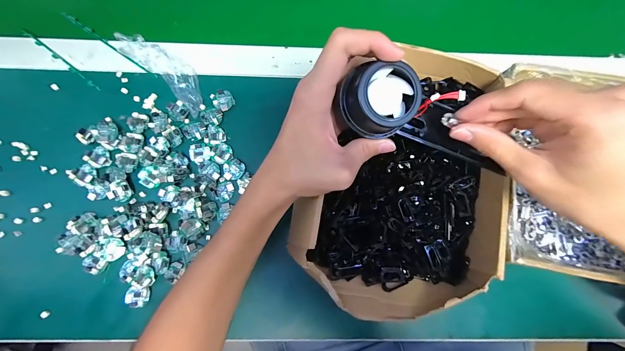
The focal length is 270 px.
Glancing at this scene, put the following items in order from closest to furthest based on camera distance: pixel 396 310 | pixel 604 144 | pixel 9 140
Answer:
pixel 604 144
pixel 396 310
pixel 9 140

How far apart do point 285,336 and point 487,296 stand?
0.751 ft

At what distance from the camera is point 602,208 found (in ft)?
0.546

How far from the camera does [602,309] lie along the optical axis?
30.7 cm

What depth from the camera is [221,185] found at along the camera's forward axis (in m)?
0.307

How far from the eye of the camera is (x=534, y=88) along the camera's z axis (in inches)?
6.57

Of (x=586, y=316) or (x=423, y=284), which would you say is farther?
(x=586, y=316)

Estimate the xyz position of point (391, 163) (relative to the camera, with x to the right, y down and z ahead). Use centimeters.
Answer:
(8.8, -1.4, 30.3)

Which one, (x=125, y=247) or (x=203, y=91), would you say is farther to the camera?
(x=203, y=91)

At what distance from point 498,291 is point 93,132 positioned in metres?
0.488

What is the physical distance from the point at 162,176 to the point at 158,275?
105 millimetres

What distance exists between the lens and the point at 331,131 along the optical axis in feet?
0.651

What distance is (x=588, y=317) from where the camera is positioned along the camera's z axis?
310 mm

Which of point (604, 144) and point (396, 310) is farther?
point (396, 310)

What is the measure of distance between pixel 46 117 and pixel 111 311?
232 mm

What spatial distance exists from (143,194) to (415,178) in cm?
29.9

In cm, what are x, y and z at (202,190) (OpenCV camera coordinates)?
(-12.4, 1.6, 30.5)

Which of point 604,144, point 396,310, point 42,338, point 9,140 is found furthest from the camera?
point 9,140

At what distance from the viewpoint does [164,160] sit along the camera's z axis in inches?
11.87

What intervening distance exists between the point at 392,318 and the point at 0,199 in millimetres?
437

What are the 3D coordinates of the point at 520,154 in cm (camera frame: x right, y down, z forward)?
(14.4, -1.5, 18.9)

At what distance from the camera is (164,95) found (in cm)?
32.6

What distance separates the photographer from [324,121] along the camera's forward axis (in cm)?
19.2
